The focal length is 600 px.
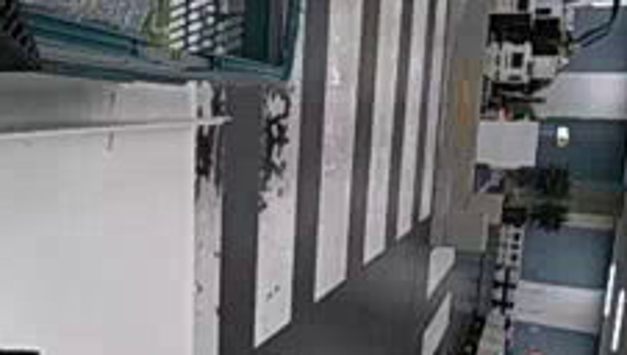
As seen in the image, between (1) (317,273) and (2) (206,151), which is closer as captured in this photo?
(2) (206,151)

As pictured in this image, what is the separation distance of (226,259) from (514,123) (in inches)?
272.41

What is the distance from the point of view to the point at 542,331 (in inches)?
588.62

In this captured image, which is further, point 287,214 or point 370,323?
point 370,323

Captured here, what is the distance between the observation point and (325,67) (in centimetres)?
317.5

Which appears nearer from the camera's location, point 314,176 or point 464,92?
point 314,176

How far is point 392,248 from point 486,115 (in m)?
4.479

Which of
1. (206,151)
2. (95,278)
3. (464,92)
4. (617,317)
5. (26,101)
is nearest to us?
(26,101)

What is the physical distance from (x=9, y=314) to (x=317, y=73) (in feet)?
8.950

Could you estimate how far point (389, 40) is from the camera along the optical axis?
14.076 ft

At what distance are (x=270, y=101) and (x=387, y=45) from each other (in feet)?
6.235

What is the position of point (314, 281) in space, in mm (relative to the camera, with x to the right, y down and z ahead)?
(-1, 572, 3293)

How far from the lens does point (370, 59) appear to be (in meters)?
3.906

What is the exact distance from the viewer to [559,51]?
9497 millimetres

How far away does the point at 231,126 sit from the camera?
89.50 inches

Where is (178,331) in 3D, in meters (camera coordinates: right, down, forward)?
(-0.148, 0.169, 0.640)

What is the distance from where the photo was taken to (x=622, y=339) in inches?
434.56

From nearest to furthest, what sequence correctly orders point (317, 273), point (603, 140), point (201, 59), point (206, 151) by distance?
point (201, 59) → point (206, 151) → point (317, 273) → point (603, 140)

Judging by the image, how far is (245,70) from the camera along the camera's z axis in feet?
1.364

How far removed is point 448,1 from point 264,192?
4332mm

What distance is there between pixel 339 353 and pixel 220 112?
7.365 feet

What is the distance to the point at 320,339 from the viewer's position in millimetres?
3493

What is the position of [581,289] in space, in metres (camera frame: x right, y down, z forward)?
(6.228, 2.666, 14.727)
